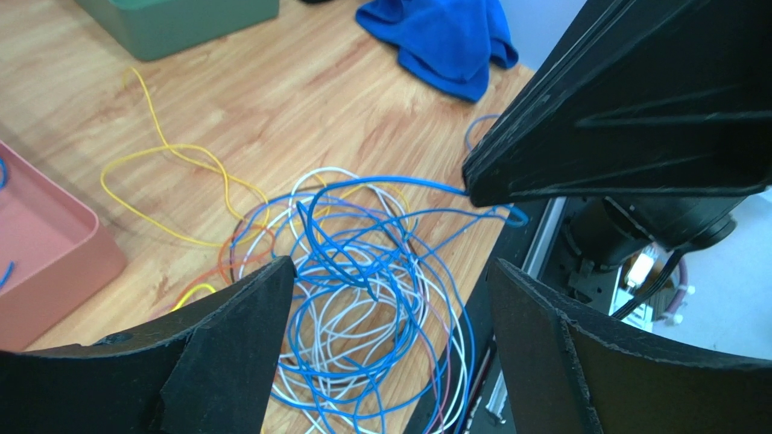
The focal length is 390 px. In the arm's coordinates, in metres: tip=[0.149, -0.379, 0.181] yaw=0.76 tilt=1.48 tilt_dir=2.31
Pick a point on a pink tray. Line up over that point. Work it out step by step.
Pink tray: pixel (41, 251)
Where the gripper would land: (340, 370)
Offset right in the image ~ -0.222 m
Offset up in the image ~ 0.067 m
Image right, in the arm's axes = (cos(yaw), sin(yaw)) = (cos(0.76), sin(0.76)) = (0.725, 0.689)
Image up, in the arm's axes = (-sin(yaw), cos(yaw)) = (-0.689, 0.725)
Move = offset right * image right + offset up * image up = -0.222 * (0.725, 0.689) + 0.067 * (-0.689, 0.725) = (-0.207, -0.104) m
Goal = tip + move = (0.149, -0.379) + (-0.207, -0.104) = (-0.058, -0.483) m
Length of the move = sqrt((-0.207)**2 + (-0.104)**2) = 0.232 m
Already lined up (within 0.02 m)? 0.232 >= 0.02, so no
